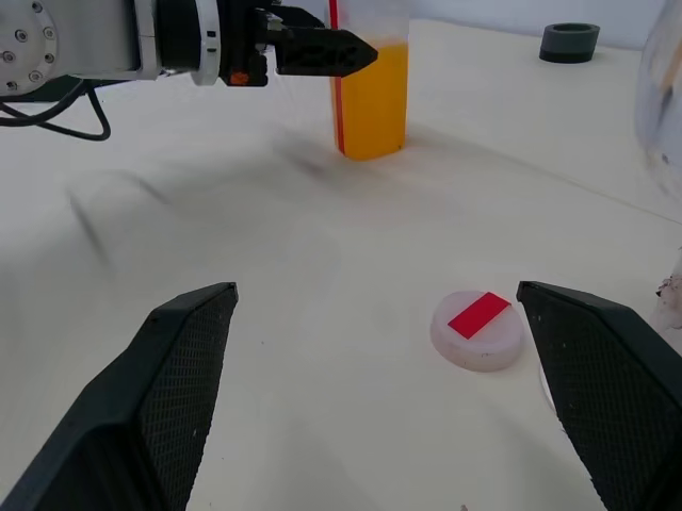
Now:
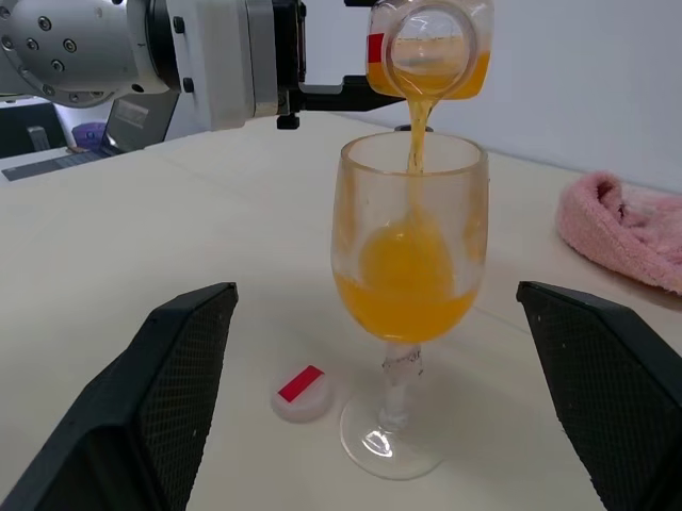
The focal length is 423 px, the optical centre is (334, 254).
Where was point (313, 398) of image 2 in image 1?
[502, 337]
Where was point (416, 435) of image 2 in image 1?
hidden
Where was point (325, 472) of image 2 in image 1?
[532, 447]
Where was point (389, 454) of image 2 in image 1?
hidden
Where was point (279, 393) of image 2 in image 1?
[449, 324]
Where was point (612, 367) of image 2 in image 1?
on the gripper
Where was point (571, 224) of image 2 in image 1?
out of view
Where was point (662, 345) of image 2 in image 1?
on the gripper
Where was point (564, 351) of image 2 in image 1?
on the gripper
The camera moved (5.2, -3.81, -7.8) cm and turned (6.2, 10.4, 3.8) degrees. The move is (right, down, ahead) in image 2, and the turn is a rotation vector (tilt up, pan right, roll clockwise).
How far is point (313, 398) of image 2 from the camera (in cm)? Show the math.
Match in image 1: (502, 337)
Lens distortion: small
Corrected for the turn = (502, 337) rotated by (-6.2, -10.4, -3.8) degrees = (428, 371)
Disparity in x = 428 - 313 = 115 px
Pixels from centre = 428 - 334 = 94 px
Depth = (focal length · move right - pixels from centre · move ahead) / disparity = (423 · 5.2 - 94 · (-7.8)) / 115 = (2199.6 - (-733.2)) / 115 = 2932.8 / 115 = 25.5 cm
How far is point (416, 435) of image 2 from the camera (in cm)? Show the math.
Match in image 1: hidden, so can't triangulate
Depth by eye ≈ 24.3 cm
